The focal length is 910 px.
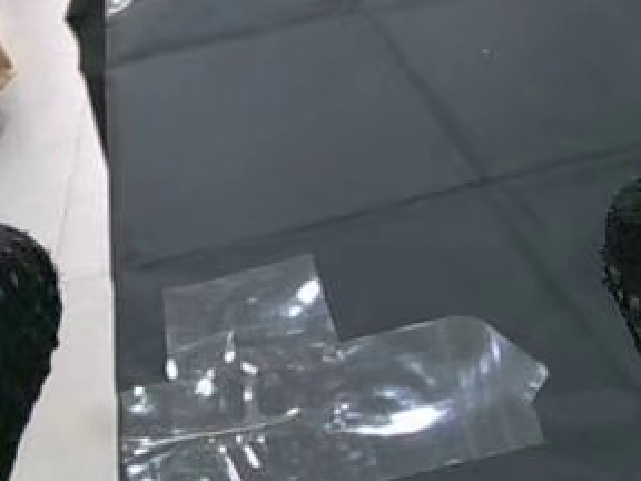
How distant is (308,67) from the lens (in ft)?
1.471

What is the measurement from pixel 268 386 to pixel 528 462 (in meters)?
0.079

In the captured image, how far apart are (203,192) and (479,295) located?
0.129 m

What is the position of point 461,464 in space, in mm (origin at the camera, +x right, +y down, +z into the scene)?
(37, 58, 244)

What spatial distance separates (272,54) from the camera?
0.466 m

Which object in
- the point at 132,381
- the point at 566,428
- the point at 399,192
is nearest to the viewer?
the point at 566,428

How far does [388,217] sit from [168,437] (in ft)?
0.395

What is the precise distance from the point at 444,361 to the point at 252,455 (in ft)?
0.206

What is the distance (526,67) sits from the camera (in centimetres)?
41.5

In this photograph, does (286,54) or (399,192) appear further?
(286,54)

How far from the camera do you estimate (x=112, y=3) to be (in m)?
0.570

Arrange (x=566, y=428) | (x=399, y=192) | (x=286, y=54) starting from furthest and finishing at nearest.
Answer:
1. (x=286, y=54)
2. (x=399, y=192)
3. (x=566, y=428)

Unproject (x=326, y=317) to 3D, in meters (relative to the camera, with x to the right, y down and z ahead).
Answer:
(0.002, 0.024, 0.298)

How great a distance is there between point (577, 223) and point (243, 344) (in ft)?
0.402

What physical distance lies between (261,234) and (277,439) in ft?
0.331

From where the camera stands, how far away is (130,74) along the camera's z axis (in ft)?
1.563

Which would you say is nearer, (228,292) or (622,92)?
(228,292)

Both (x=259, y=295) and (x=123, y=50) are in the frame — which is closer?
(x=259, y=295)

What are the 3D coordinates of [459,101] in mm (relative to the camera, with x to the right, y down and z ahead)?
(61, -62, 399)

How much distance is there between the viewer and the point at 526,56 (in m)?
0.426

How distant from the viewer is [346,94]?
0.421m

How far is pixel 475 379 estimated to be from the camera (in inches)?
10.48

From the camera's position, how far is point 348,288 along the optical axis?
30.8 cm
